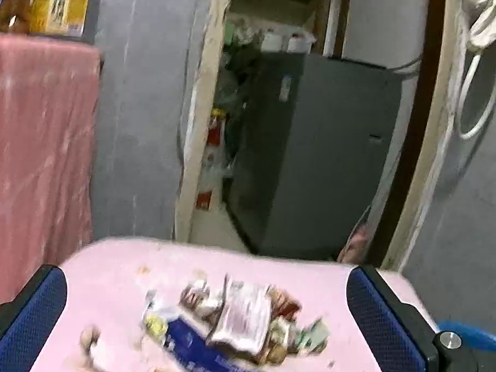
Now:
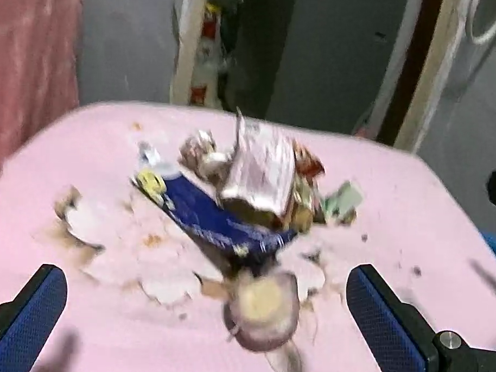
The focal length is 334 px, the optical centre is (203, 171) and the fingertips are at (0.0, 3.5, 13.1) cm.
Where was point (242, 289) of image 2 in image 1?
out of view
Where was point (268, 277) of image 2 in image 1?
out of view
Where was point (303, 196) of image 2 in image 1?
[279, 335]
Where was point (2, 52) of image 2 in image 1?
[29, 197]
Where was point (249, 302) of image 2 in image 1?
out of view
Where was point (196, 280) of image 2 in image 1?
out of view
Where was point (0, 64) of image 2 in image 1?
[28, 206]
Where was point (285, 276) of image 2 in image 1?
out of view
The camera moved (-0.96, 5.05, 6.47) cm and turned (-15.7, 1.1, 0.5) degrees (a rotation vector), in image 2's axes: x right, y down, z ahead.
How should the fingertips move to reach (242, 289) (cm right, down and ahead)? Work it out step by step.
Match in image 1: out of view, so can't triangulate
Depth ~ 15.9 cm
Right of the camera ~ 2.0 cm
Down from the camera ~ 5.9 cm
From the fingertips = (right, down, depth) - fingertips = (2.0, 5.9, 15.9) - (0.0, 3.5, 13.1) = (2.0, 2.4, 2.8) cm
Is that point where the fingertips would close? no
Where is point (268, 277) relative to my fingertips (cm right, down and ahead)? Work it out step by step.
Match in image 1: out of view, so can't triangulate
Depth ~ 17.1 cm
Right of the camera ~ 3.5 cm
Down from the camera ~ 5.7 cm
From the fingertips = (right, down, depth) - fingertips = (3.5, 5.7, 17.1) - (0.0, 3.5, 13.1) = (3.5, 2.2, 4.0) cm
Is that point where the fingertips would close? no
